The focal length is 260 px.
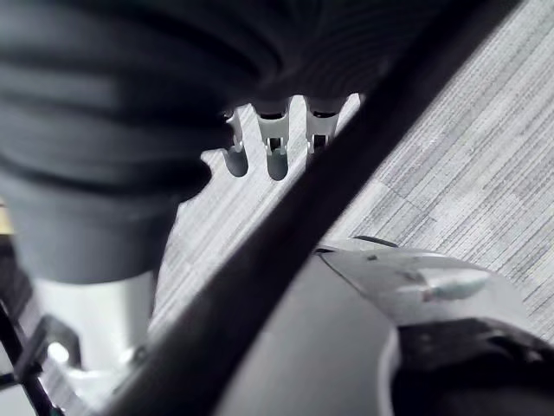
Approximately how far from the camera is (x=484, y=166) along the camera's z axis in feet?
1.569

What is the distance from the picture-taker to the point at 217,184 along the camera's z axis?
66.2 centimetres

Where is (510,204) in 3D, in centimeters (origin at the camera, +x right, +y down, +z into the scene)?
(43.0, -2.4, 46.5)

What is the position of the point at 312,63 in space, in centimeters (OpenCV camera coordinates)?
(1.0, -3.7, 6.2)

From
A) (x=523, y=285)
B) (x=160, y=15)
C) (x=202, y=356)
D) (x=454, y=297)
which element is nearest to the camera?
(x=160, y=15)

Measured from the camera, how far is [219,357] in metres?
0.063

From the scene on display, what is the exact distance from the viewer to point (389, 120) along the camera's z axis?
74 mm

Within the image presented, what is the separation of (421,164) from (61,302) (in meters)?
0.581

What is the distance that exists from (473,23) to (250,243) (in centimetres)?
8.1

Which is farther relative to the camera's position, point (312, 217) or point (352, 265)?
point (352, 265)

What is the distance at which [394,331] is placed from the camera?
0.068 metres

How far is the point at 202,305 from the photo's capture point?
0.068 m

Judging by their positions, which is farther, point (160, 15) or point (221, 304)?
point (221, 304)

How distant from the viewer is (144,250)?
6.4 centimetres

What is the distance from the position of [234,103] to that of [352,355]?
0.223 feet

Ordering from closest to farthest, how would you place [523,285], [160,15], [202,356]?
[160,15], [202,356], [523,285]

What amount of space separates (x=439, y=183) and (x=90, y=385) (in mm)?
579

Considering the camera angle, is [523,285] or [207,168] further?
[523,285]

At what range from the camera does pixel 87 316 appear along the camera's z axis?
67 millimetres

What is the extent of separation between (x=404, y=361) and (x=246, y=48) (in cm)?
7.6

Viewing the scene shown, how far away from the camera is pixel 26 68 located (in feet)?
0.130

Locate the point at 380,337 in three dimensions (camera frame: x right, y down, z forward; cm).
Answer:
(2.9, 3.1, 6.8)

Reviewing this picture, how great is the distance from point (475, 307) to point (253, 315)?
7.5cm
